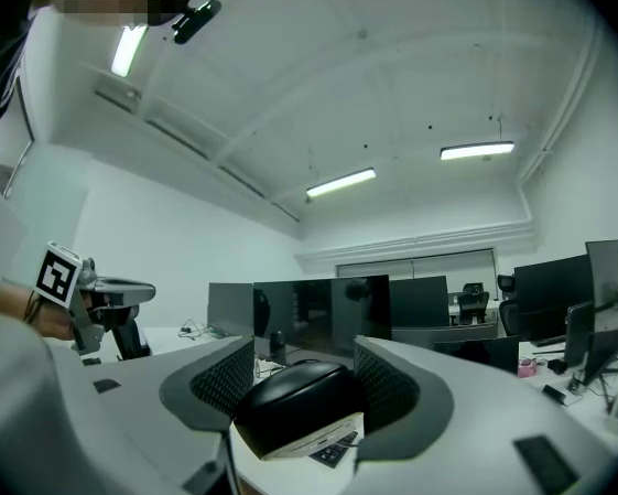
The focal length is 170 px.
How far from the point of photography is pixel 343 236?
4195 mm

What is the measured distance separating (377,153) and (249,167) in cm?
246.1

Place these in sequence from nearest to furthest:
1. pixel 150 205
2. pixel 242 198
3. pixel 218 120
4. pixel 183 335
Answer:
1. pixel 183 335
2. pixel 150 205
3. pixel 218 120
4. pixel 242 198

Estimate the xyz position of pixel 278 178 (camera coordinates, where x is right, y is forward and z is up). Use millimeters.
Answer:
(-662, 3450, 1518)

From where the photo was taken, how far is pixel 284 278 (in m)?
3.873

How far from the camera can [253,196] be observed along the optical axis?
3421 millimetres

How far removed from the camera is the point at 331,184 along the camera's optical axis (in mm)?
2738

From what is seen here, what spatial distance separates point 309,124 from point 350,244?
275.8 cm

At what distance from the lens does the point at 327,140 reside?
2.559 meters

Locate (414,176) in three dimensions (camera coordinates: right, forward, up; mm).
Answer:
(2250, 3094, 1506)

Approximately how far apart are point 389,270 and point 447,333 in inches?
143.01

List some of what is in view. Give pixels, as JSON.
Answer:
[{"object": "black mouse", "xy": [303, 402]}]

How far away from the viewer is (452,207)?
2.872 m

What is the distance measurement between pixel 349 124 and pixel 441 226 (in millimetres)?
2678

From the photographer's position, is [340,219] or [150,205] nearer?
[150,205]

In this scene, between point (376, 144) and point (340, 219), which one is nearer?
point (376, 144)

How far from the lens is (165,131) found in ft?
6.094

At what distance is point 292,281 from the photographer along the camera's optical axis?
66.4 centimetres
